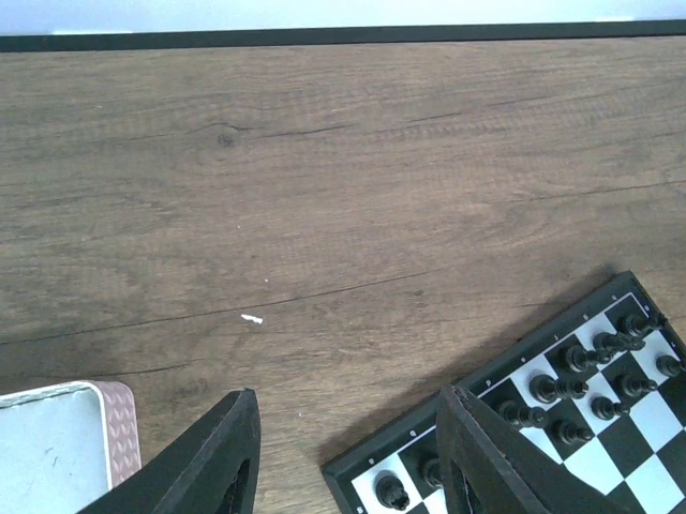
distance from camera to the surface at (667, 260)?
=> 358 millimetres
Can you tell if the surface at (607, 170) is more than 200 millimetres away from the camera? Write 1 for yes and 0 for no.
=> 1
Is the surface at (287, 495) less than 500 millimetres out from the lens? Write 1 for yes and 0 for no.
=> 1
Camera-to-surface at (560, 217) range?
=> 355 millimetres
